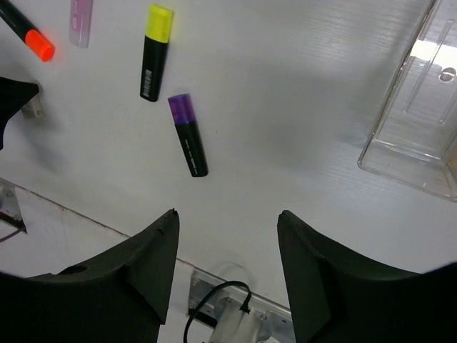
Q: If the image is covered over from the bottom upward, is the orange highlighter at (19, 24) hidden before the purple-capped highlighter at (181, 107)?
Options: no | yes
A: no
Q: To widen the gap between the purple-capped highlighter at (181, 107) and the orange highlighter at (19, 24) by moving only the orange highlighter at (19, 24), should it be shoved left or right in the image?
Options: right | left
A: left
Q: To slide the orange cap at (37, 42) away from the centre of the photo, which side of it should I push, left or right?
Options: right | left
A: right
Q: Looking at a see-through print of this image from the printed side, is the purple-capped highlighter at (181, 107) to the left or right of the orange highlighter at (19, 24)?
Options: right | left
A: right
